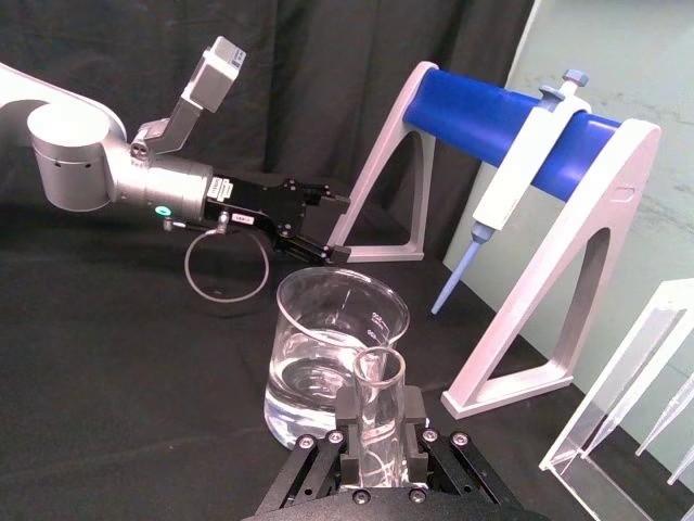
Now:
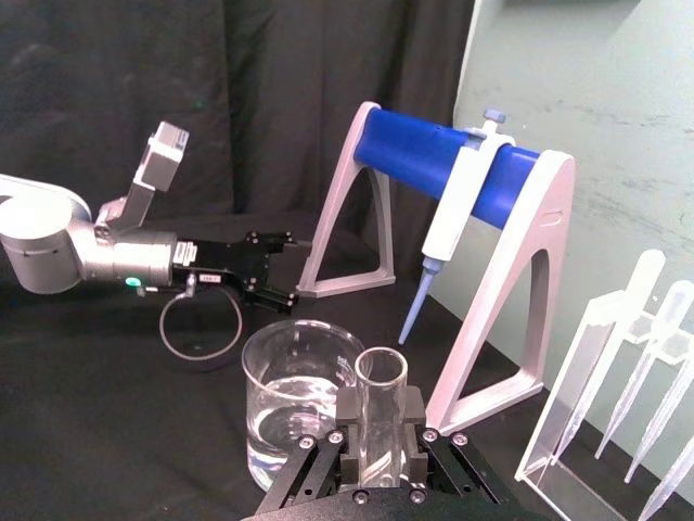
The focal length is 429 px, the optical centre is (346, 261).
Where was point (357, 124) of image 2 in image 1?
[411, 83]
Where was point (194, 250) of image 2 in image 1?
[230, 187]
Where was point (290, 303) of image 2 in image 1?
[323, 255]
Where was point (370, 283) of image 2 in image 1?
[398, 256]
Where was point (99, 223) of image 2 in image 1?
[136, 141]
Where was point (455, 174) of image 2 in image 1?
[523, 135]
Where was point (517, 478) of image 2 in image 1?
[542, 467]
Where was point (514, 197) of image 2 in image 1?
[584, 167]
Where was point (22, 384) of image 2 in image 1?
[37, 302]
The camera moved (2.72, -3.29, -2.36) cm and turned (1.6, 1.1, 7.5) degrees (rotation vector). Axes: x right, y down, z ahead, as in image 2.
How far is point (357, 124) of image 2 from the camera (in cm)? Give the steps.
Same point in image 1: (411, 83)
Lens distortion: small
Without the rotation = (411, 83) rotated by (-1.6, -1.1, -7.5) degrees = (379, 91)
Shift in y = 91 − 124 = -33 px
Pixels from centre = 91 − 261 = -170 px
Depth = (focal length × move down − pixels from centre × move ahead) ÷ shift = (429 × (-3.29) − (-170) × (-2.36)) ÷ (-33) = (-1411.41 − 401.2) ÷ (-33) = -1812.61 ÷ (-33) = 54.9 cm
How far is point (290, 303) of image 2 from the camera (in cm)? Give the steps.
Same point in image 1: (323, 255)
Lens distortion: small
Without the rotation = (323, 255) rotated by (-1.6, -1.1, -7.5) degrees = (315, 271)
Shift in y = 271 − 303 = -32 px
Pixels from centre = 271 − 261 = 10 px
Depth = (focal length × move down − pixels from centre × move ahead) ÷ shift = (429 × (-3.29) − 10 × (-2.36)) ÷ (-32) = (-1411.41 − (-23.6)) ÷ (-32) = -1387.81 ÷ (-32) = 43.4 cm
